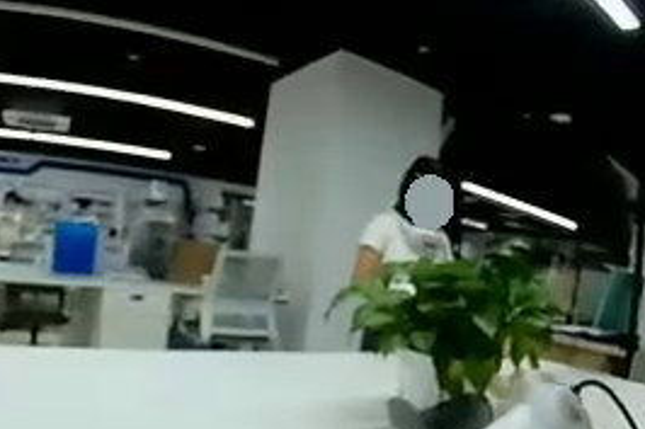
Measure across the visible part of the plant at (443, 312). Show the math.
Real size ~ 21.7 cm
Edge pixels: (438, 263), (452, 396)
Size in the image = sqrt((452 - 438)**2 + (396 - 263)**2) = 134 px
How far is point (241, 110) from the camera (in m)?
4.343
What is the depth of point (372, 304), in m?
0.817
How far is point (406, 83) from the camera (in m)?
3.170
